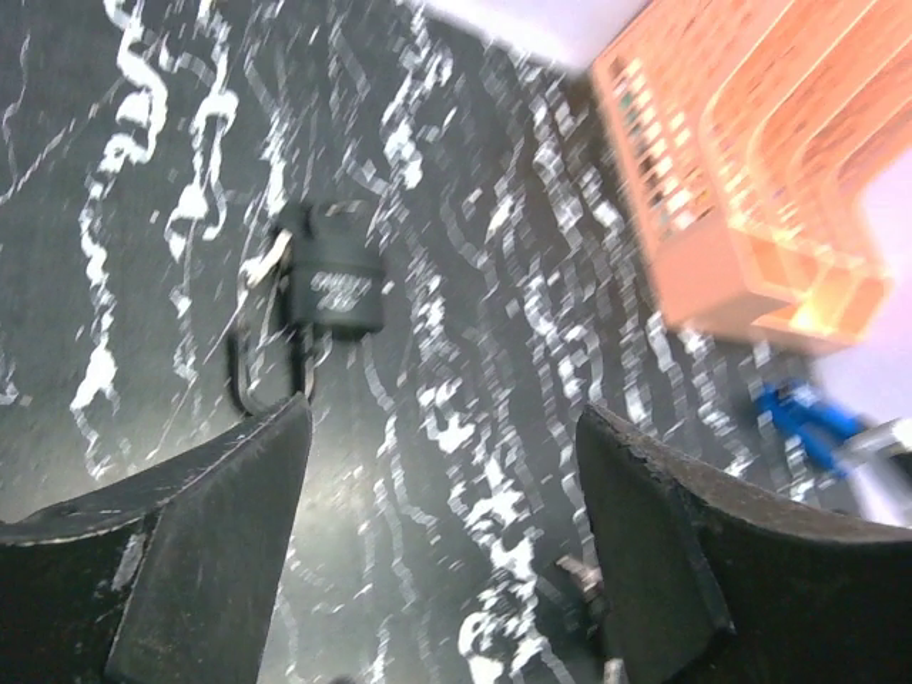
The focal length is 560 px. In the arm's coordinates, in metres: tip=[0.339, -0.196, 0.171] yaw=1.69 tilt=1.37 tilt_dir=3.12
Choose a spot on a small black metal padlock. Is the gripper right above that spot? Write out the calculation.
Small black metal padlock: at (337, 274)
Where the gripper would land: (261, 506)
Gap right in the picture ≈ 0.014 m
Gap up in the picture ≈ 0.120 m
Picture right, in the arm's axes = (cos(yaw), sin(yaw)) = (cos(1.69), sin(1.69)) = (-0.119, 0.993)
Picture up, in the arm's axes = (-sin(yaw), cos(yaw)) = (-0.993, -0.119)
Move = gap right × picture right + gap up × picture up = 0.014 × (-0.119, 0.993) + 0.120 × (-0.993, -0.119) = (-0.121, 0.000) m
Target = tip + move = (0.339, -0.196) + (-0.121, 0.000) = (0.218, -0.196) m
Length of the move = √((-0.121)² + 0.000²) = 0.121 m
Lined up (within 0.02 m)? 0.121 ≥ 0.02, so no
